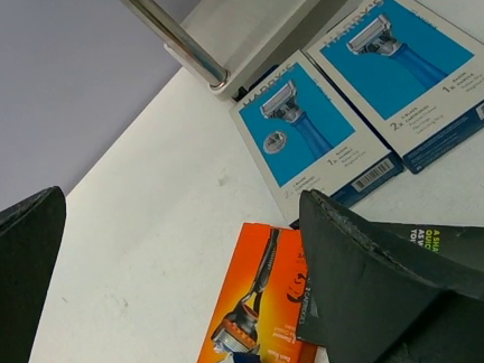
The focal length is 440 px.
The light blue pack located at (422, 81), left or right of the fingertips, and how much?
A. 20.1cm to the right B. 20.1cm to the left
A
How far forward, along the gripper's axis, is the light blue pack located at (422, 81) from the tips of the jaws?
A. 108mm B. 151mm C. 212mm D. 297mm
C
